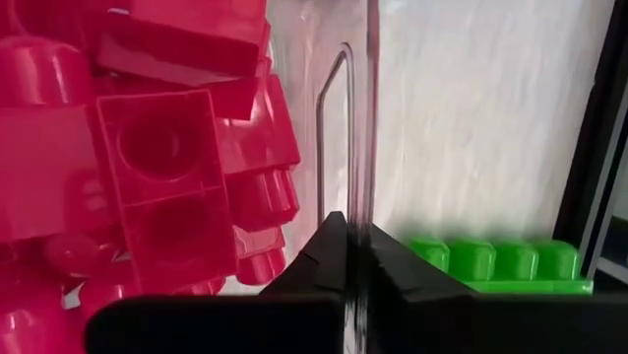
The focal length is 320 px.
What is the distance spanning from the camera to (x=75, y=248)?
0.310 feet

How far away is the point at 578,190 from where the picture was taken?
213 mm

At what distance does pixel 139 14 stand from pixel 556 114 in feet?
0.768

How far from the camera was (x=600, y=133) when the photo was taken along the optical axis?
0.202 m

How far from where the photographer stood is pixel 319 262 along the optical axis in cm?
6.9

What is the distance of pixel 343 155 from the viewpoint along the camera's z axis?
184 mm

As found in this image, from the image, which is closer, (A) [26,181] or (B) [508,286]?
(A) [26,181]

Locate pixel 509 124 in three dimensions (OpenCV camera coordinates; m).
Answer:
(0.122, -0.033, 0.198)

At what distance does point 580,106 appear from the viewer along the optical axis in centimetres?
20.3

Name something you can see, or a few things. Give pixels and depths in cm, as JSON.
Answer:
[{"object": "long green block", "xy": [491, 261], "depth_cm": 19.3}]

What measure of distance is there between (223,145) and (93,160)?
3.7 centimetres

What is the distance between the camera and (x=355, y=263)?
0.279 ft

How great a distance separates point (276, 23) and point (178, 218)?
11.1 cm

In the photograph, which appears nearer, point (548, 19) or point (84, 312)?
point (84, 312)

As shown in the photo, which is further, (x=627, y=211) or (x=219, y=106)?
(x=627, y=211)

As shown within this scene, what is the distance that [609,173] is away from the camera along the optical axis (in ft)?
0.665

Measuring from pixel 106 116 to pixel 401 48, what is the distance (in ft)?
0.483

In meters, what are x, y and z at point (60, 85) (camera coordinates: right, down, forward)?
(-0.068, -0.025, 0.085)
